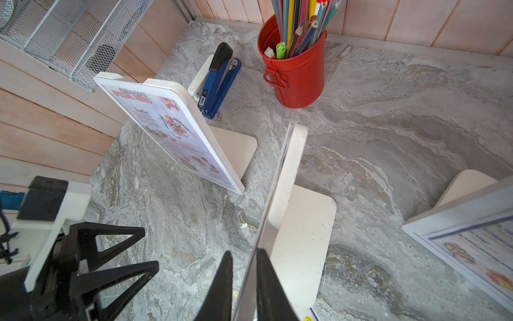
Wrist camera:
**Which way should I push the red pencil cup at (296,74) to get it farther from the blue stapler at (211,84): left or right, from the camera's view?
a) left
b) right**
b

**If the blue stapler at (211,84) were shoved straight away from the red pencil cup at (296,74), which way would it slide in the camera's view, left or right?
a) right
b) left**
b

